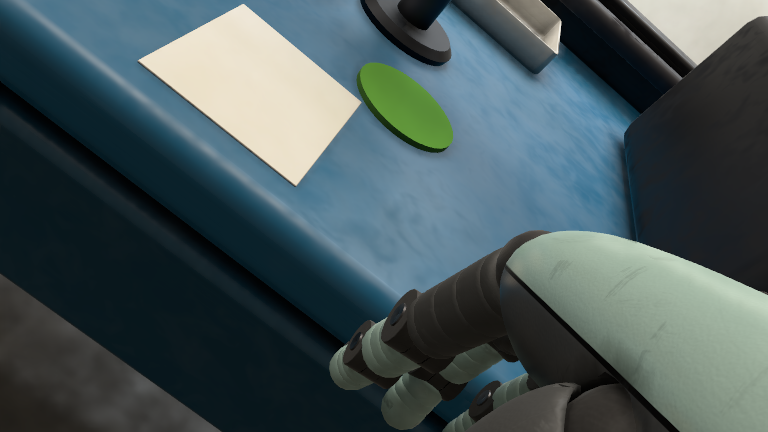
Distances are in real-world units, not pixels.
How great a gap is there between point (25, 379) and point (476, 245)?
36.40 inches

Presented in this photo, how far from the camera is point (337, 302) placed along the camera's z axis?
1.416 feet

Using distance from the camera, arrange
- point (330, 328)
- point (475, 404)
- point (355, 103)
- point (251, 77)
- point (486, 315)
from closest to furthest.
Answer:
point (486, 315) → point (475, 404) → point (330, 328) → point (251, 77) → point (355, 103)

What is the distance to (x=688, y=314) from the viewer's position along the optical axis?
7.5cm

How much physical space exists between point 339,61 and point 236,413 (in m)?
0.318

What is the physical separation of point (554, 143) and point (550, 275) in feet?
2.462

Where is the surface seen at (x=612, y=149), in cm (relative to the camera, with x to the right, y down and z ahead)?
(33.4, -9.7, 96.0)

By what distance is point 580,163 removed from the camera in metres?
0.834

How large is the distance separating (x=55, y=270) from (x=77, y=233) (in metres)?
0.046

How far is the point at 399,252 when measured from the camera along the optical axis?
0.470 m

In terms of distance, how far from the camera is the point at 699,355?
0.068m

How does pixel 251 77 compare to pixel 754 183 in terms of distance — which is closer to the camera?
pixel 251 77

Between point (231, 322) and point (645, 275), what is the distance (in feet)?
1.299

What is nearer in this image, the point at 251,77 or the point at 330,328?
the point at 330,328

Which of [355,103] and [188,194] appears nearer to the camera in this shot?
[188,194]

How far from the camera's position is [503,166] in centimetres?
68.0

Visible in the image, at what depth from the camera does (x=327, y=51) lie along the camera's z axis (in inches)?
23.64

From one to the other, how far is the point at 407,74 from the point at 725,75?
43.6 centimetres

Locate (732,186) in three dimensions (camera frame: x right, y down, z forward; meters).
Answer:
(0.345, -0.029, 0.650)

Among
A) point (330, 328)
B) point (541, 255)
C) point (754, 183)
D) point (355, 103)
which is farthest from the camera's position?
point (754, 183)

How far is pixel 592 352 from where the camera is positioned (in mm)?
82

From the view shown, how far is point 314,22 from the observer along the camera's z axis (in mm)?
622

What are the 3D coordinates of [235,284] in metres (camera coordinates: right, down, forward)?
(-0.100, 0.046, 0.441)
